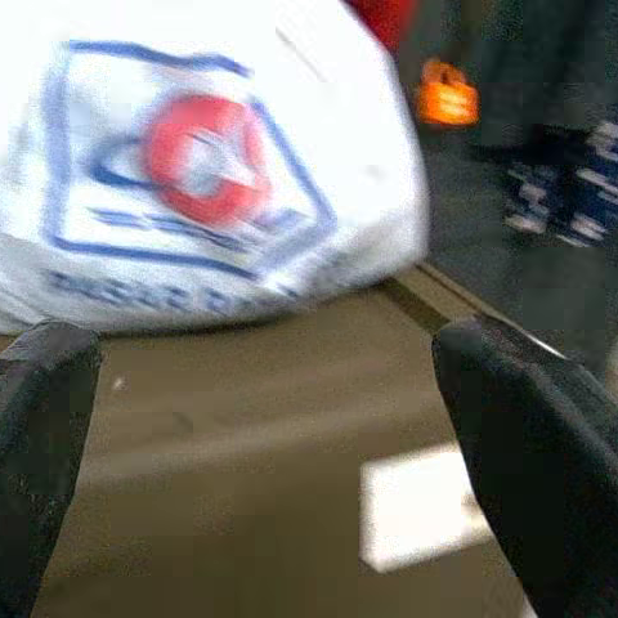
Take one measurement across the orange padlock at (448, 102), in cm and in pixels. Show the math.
True size ≈ 8.0 cm
Opposite edges: (448, 65), (448, 125)
Size in the image = 125 − 65 = 60 px
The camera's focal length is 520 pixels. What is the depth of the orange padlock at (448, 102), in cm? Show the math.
Distance = focal length × true size ÷ size in the image = 520 × 8.0 ÷ 60 = 69.3 cm
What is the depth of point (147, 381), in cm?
25.5
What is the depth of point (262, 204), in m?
0.254
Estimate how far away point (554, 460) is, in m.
0.066
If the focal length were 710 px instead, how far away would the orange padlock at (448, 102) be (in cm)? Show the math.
Distance = focal length × true size ÷ size in the image = 710 × 8.0 ÷ 60 = 94.7 cm
